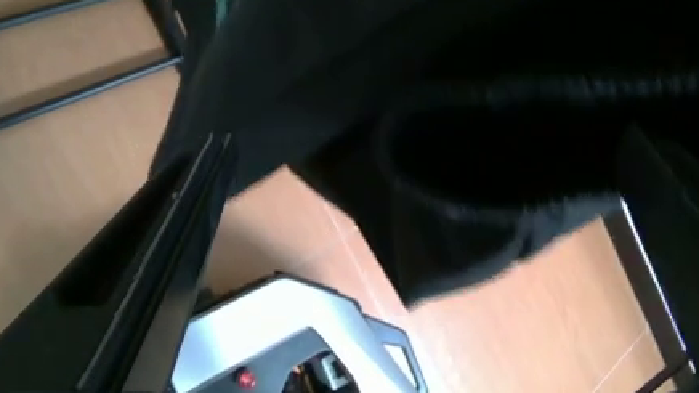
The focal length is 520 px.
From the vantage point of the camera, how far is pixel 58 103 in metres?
0.991

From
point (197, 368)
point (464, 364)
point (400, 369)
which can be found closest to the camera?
point (197, 368)

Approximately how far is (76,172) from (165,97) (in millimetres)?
220

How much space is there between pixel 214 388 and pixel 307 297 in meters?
0.197

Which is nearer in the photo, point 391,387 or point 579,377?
point 391,387

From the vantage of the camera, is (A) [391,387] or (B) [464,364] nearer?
(A) [391,387]

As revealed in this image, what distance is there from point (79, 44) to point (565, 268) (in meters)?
1.363

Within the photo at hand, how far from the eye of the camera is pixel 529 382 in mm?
1431

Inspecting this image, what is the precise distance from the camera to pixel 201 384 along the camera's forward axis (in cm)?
82.3

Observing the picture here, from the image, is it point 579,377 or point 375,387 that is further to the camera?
point 579,377

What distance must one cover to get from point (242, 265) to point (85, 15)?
578mm

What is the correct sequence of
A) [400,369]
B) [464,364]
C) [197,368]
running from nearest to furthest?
1. [197,368]
2. [400,369]
3. [464,364]

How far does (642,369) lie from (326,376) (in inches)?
46.48

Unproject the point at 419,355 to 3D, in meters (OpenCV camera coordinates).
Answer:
(0.169, 0.380, 1.281)

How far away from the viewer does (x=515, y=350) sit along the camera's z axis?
1.419 meters

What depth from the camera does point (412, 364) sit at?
100.7cm

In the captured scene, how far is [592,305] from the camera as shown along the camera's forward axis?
1574mm

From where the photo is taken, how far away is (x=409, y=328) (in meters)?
1.278

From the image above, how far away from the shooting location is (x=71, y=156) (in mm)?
1002

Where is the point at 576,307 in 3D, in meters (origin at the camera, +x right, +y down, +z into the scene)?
(0.675, 0.328, 1.541)

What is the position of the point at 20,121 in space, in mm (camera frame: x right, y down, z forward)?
(-587, -136, 967)

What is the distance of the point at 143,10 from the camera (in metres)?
1.077

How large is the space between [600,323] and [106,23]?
5.050ft
